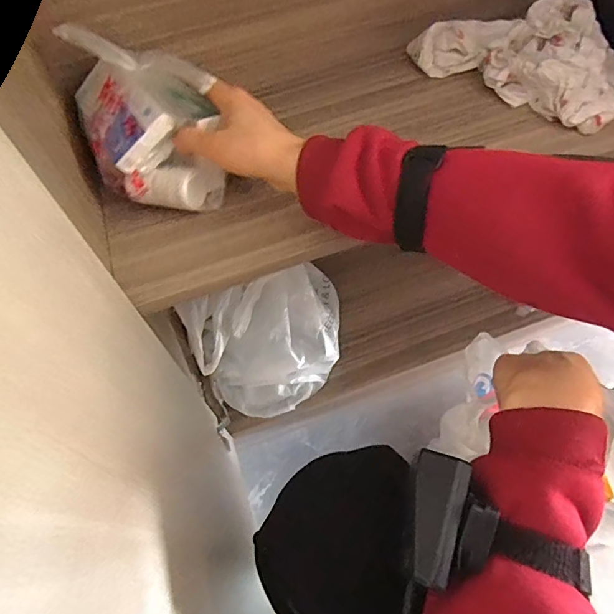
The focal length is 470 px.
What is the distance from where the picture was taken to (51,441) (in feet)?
0.636

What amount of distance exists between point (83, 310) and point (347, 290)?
583 mm

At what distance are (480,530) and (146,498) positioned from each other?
0.192m

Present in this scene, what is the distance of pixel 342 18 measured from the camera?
0.527 meters

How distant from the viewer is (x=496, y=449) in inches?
11.27

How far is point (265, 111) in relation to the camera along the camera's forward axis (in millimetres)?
397

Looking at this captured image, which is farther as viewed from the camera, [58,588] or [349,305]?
[349,305]

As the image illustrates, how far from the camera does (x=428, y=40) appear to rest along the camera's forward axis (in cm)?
52.2

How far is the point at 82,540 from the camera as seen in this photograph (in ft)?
0.630

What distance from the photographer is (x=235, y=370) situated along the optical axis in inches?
27.33

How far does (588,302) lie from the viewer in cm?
27.9

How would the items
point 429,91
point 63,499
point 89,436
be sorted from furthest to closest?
1. point 429,91
2. point 89,436
3. point 63,499

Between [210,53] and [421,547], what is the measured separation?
495mm

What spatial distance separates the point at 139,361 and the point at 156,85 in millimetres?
244

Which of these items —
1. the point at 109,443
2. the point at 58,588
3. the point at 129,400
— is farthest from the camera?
the point at 129,400

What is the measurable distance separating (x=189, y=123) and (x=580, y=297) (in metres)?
0.329

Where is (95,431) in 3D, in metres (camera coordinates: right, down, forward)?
(-0.109, 0.064, 0.240)

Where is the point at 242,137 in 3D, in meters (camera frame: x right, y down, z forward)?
(-0.052, -0.137, 0.376)

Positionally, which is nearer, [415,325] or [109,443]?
[109,443]

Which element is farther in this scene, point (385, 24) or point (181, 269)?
point (385, 24)

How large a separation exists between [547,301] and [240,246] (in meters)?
0.257

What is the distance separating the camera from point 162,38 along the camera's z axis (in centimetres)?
46.9

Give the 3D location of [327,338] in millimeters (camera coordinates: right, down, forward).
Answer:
(31, 49, 722)
